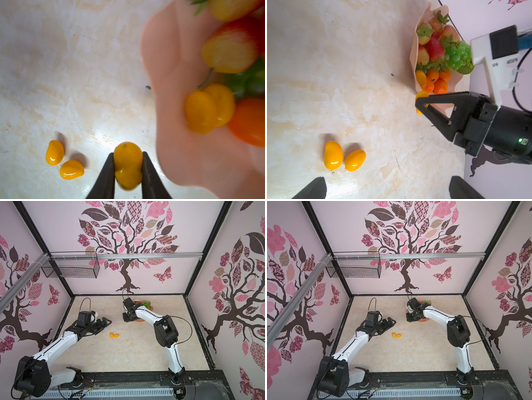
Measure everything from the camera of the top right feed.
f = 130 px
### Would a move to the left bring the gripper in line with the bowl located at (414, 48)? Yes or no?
no

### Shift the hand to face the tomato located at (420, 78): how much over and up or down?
right 0.077 meters; up 0.016 meters

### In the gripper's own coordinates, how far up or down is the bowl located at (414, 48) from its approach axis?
up 0.073 meters

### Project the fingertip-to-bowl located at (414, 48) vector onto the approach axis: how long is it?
around 0.223 meters

